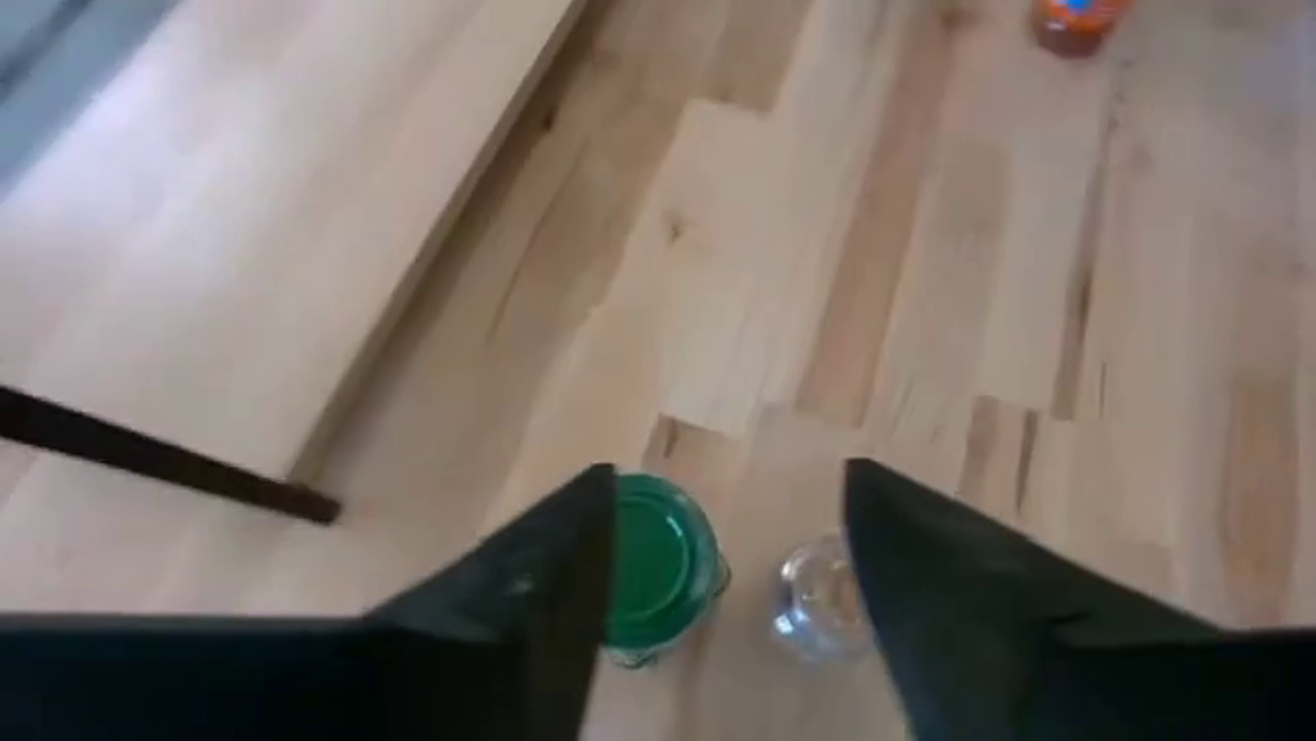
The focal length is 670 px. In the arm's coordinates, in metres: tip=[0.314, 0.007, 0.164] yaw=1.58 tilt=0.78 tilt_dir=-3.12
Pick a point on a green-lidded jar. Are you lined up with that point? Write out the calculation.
Green-lidded jar: at (669, 565)
Going straight down, the gripper lands at: (707, 561)
Gap right in the picture ≈ -0.010 m
Gap up in the picture ≈ -0.001 m
Picture right, in the arm's axes = (cos(yaw), sin(yaw)) = (cos(1.58), sin(1.58)) = (-0.009, 1.000)
Picture up, in the arm's axes = (-sin(yaw), cos(yaw)) = (-1.000, -0.009)
Move = gap right × picture right + gap up × picture up = -0.010 × (-0.009, 1.000) + (-0.001) × (-1.000, -0.009) = (0.001, -0.010) m
Target = tip + move = (0.314, 0.007) + (0.001, -0.010) = (0.315, -0.003) m
Distance to move = √(0.001² + (-0.010)²) = 0.010 m
Lined up (within 0.02 m)? 0.010 < 0.02, so yes
